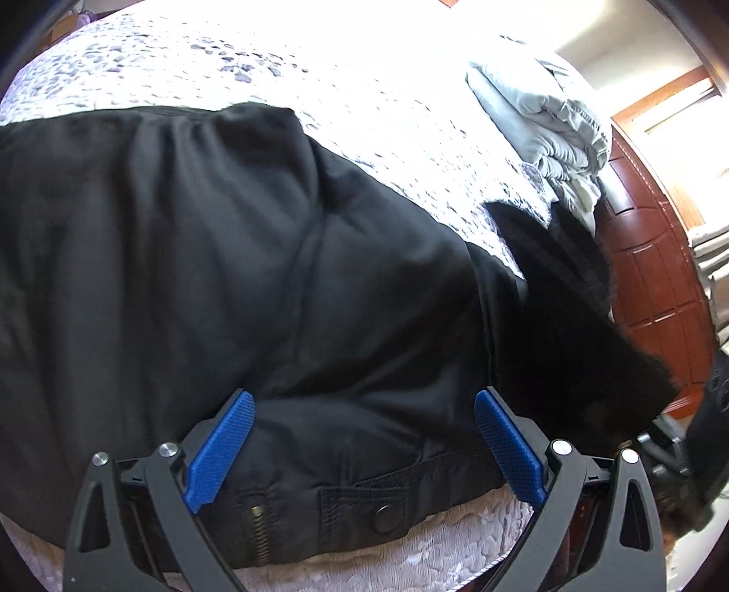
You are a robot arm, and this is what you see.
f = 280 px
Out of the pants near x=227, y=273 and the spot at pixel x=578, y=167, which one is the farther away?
the spot at pixel x=578, y=167
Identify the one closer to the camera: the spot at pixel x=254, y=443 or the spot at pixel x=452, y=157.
the spot at pixel x=254, y=443
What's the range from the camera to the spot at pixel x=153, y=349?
8.8 centimetres
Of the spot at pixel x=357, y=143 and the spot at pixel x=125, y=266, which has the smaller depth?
the spot at pixel x=125, y=266
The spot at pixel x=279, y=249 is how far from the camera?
13.1 centimetres
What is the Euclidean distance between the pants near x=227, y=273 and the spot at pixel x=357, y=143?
22.6 centimetres
